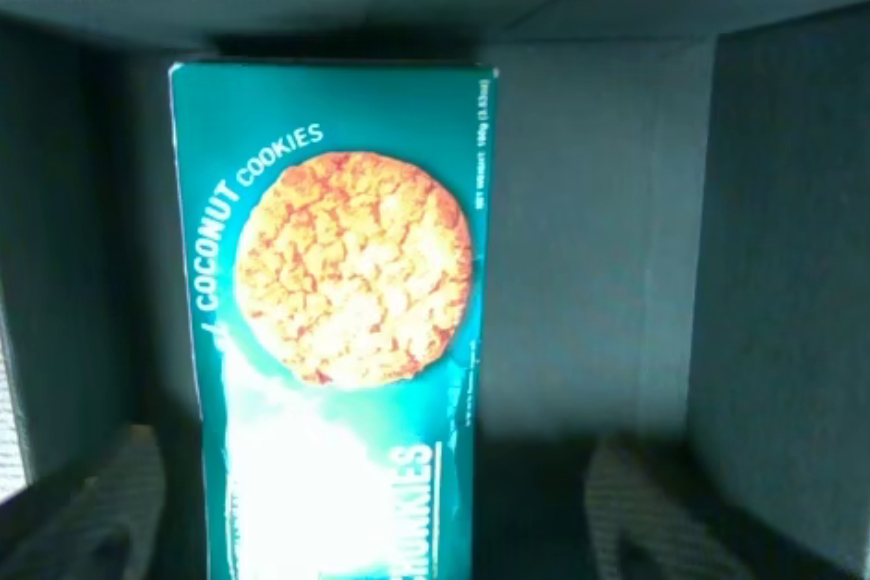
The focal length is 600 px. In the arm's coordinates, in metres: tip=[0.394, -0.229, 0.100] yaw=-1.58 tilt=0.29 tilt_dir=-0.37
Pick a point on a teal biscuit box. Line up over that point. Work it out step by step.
Teal biscuit box: at (335, 154)
Where the gripper would land: (341, 335)
Offset right in the picture ≈ -0.001 m
Offset up in the picture ≈ 0.046 m
Picture right, in the arm's axes = (cos(yaw), sin(yaw)) = (cos(-1.58), sin(-1.58)) = (-0.009, -1.000)
Picture up, in the arm's axes = (-sin(yaw), cos(yaw)) = (1.000, -0.009)
Move = offset right × picture right + offset up × picture up = -0.001 × (-0.009, -1.000) + 0.046 × (1.000, -0.009) = (0.046, 0.001) m
Goal = tip + move = (0.394, -0.229) + (0.046, 0.001) = (0.440, -0.228) m
Distance to move = √(0.046² + 0.001²) = 0.046 m
Lined up before the move (within 0.02 m)? 0.046 ≥ 0.02, so no
